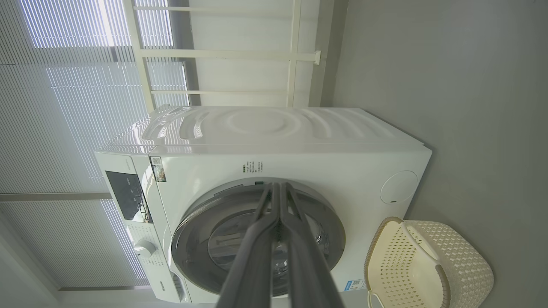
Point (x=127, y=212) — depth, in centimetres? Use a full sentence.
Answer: Point (x=127, y=212) lies at roughly 52.5 centimetres from the camera.
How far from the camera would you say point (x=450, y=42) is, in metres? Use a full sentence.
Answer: In this image, the depth of point (x=450, y=42) is roughly 0.487 metres.
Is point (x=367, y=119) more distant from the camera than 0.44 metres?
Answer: yes
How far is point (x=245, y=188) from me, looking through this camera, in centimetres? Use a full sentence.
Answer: Relative to the camera, point (x=245, y=188) sits at a depth of 47.4 centimetres.
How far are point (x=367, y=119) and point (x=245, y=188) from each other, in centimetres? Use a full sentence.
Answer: From point (x=367, y=119) to point (x=245, y=188) it is 56.0 centimetres.
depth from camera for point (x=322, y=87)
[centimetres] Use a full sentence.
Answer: Seen from the camera, point (x=322, y=87) lies at a depth of 117.8 centimetres.
